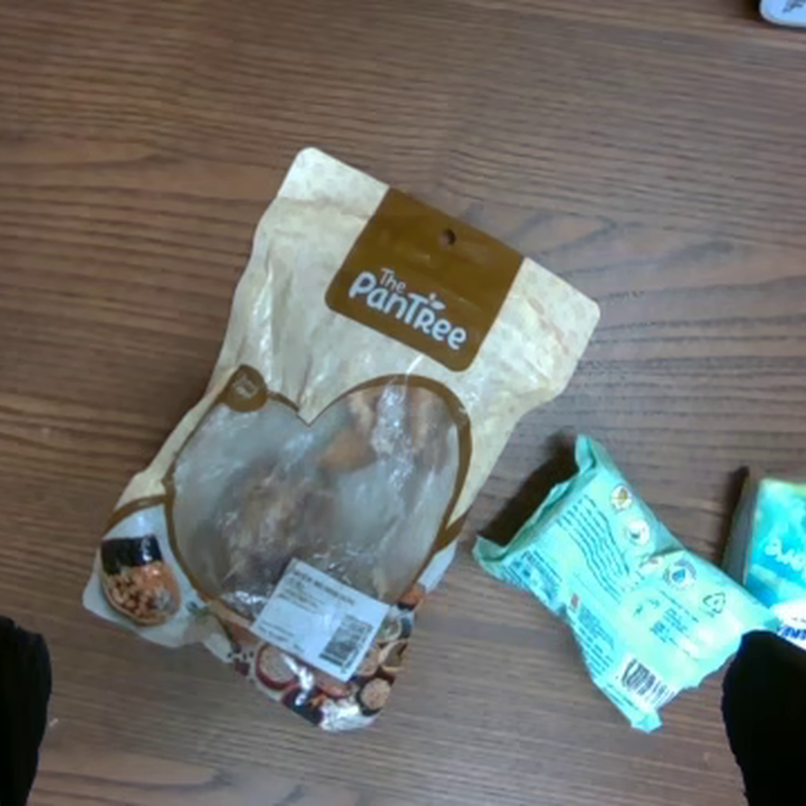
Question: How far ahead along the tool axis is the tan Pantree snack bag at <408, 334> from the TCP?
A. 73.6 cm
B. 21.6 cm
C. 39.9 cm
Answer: B

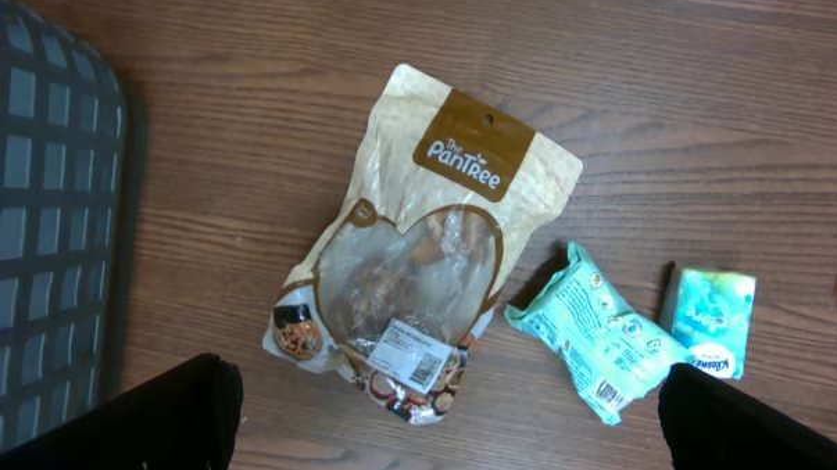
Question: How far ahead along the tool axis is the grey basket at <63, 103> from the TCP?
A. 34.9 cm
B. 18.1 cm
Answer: B

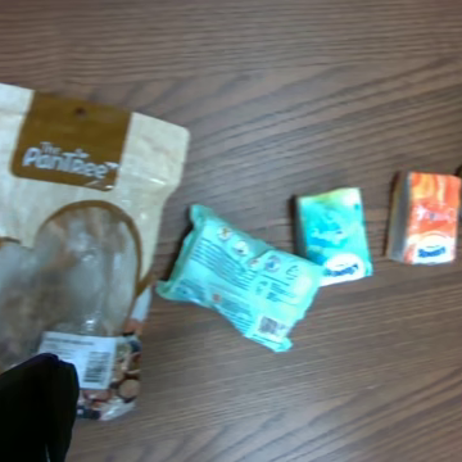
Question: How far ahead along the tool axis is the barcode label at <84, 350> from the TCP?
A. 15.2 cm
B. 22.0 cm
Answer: A

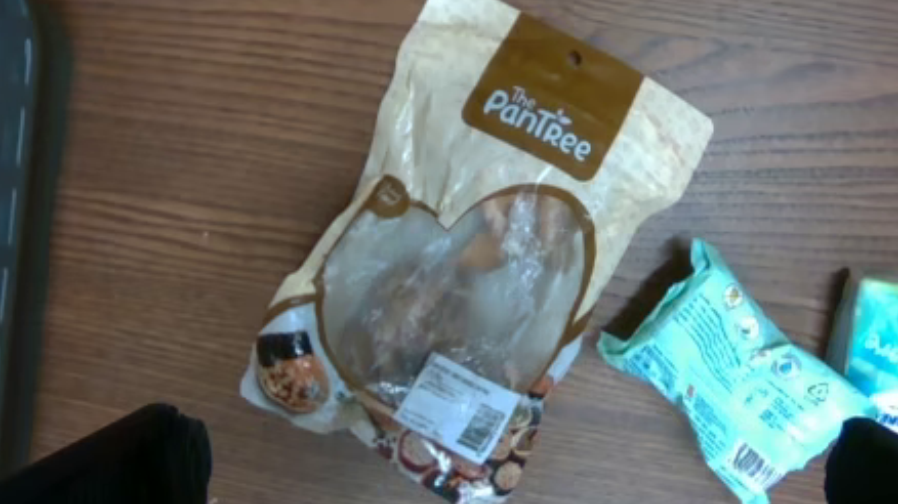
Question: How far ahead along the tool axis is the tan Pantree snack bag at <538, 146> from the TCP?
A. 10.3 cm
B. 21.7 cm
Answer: B

